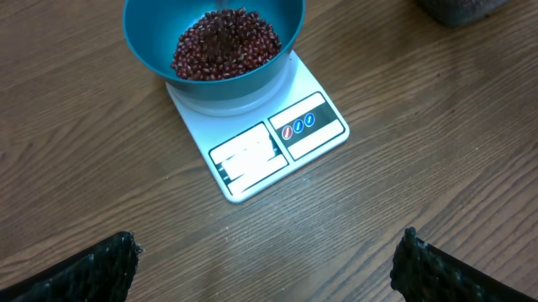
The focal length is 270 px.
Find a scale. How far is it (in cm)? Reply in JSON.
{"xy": [262, 132], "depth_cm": 29.4}
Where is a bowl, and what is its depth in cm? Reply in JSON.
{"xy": [157, 19], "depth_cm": 28.3}
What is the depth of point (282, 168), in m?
0.29
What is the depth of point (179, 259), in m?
0.27
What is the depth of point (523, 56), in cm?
33.9
